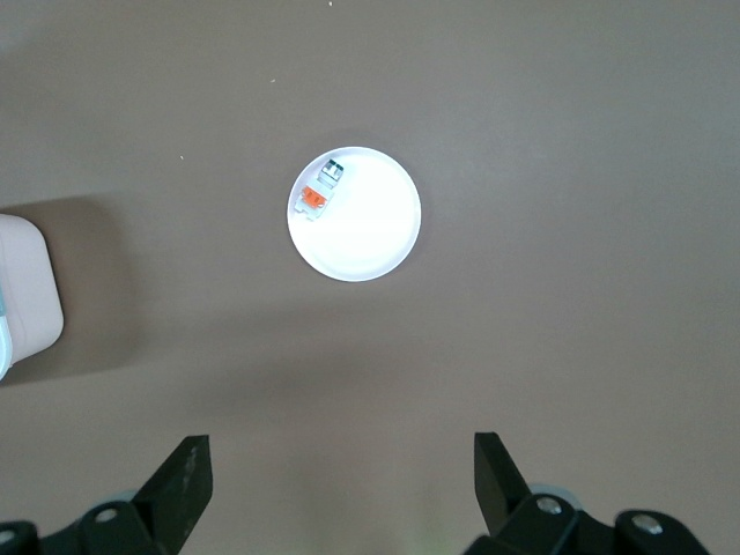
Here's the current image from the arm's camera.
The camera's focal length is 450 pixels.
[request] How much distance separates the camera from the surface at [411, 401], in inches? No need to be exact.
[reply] 26 inches
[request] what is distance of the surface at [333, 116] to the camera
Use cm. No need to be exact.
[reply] 62 centimetres
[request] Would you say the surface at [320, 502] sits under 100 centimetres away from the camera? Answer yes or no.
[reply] yes
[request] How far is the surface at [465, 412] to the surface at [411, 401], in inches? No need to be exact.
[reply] 3 inches
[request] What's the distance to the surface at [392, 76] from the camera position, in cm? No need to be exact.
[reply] 61 centimetres
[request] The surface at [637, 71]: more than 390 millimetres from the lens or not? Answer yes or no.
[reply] yes
